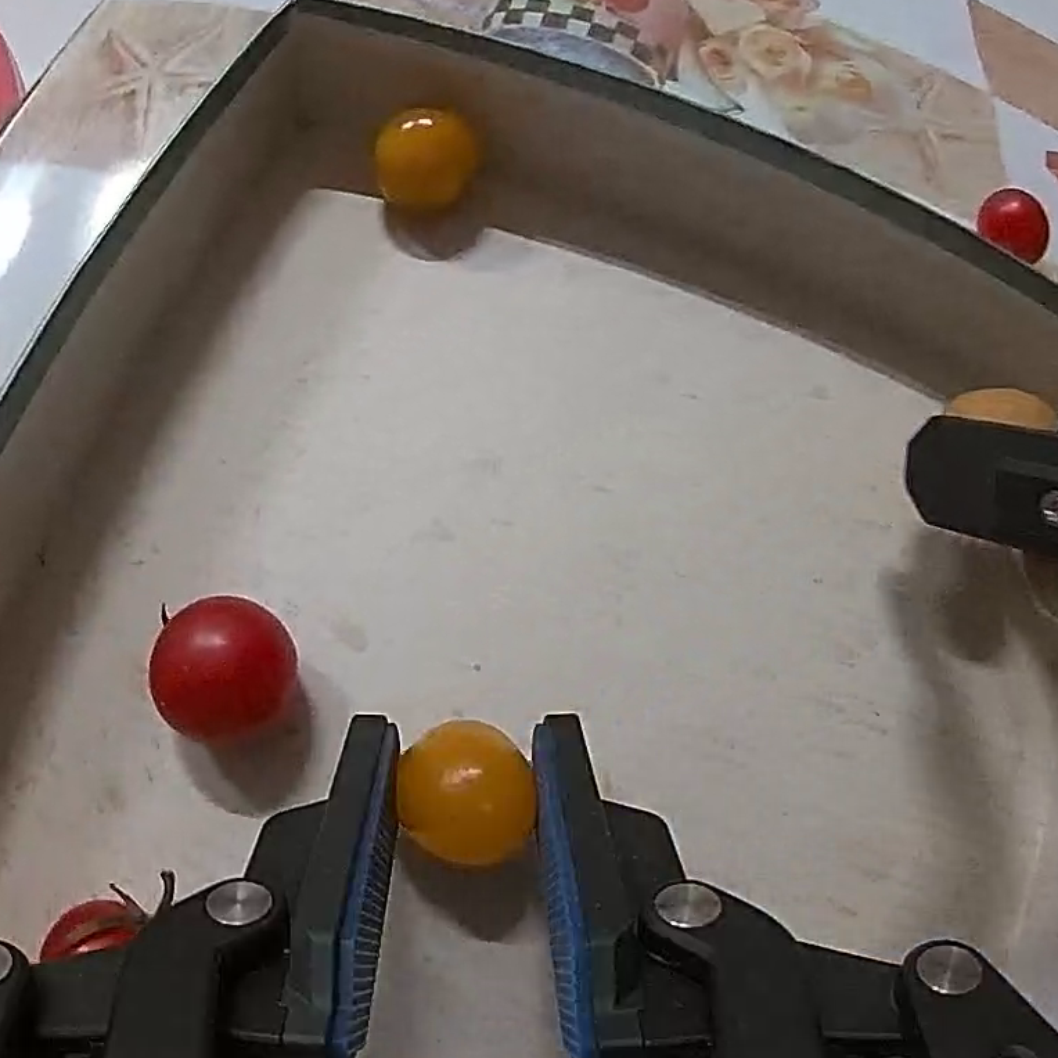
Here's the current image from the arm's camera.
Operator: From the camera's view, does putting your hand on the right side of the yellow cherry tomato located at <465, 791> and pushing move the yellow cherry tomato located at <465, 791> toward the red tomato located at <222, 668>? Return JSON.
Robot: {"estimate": "yes"}
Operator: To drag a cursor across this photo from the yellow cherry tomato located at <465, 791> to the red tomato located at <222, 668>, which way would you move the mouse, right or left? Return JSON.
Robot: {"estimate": "left"}
